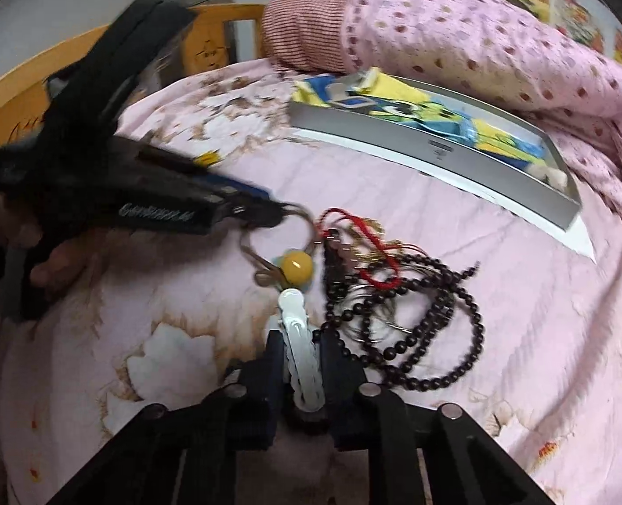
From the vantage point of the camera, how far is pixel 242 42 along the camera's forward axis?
3.805ft

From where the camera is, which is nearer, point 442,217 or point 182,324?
point 182,324

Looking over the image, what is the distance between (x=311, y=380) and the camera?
0.342 feet

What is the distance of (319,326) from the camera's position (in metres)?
0.129

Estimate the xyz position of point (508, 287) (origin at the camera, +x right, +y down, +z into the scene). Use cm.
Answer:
(12.8, 2.0, 13.9)

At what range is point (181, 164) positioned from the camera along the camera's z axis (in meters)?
0.160

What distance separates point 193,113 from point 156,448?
43.0 centimetres

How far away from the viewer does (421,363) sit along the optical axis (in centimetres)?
11.2

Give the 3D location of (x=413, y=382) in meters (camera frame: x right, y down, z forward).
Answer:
(0.045, 0.056, 0.102)

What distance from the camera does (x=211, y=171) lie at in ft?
0.564

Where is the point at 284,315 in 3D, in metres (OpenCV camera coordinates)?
(-0.012, 0.029, 0.122)

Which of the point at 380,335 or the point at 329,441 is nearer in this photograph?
the point at 329,441

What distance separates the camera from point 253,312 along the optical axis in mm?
133

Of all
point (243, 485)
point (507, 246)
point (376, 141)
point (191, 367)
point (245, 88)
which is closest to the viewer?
point (243, 485)

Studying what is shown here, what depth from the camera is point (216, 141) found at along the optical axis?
27.5 centimetres

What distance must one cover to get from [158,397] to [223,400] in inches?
2.21

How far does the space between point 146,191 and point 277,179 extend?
0.130m

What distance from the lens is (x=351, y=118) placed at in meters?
0.255

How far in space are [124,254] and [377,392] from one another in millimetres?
174

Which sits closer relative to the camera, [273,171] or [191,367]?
[191,367]

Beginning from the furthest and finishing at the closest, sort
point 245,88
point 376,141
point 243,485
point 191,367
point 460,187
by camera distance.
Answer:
point 245,88 > point 376,141 > point 460,187 > point 191,367 > point 243,485

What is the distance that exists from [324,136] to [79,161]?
9.77 inches

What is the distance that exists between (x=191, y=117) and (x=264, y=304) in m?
0.345
